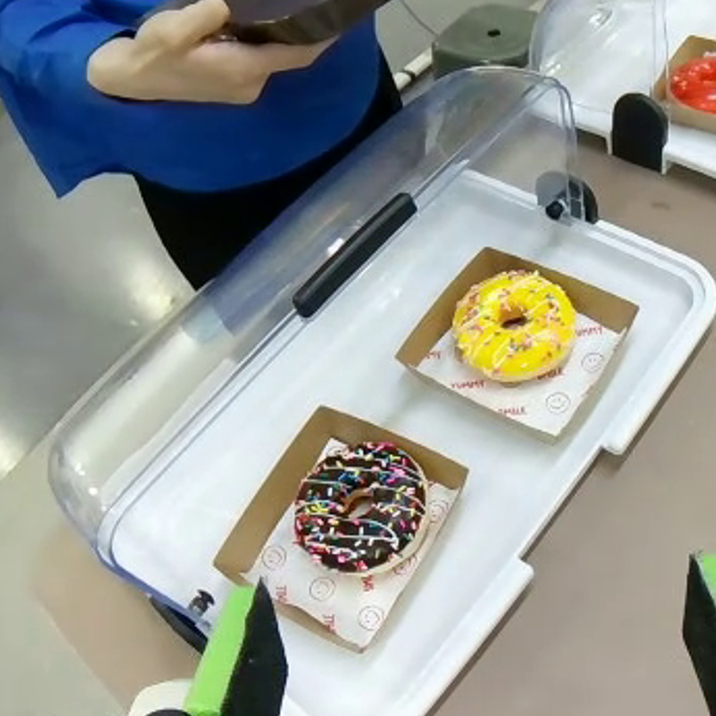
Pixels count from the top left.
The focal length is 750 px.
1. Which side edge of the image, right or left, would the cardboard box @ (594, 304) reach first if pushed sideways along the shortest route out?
right
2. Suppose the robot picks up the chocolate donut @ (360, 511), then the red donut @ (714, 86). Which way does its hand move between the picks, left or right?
right
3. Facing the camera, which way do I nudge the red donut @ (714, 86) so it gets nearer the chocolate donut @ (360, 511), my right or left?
right
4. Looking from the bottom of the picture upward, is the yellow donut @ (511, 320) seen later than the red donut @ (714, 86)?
no
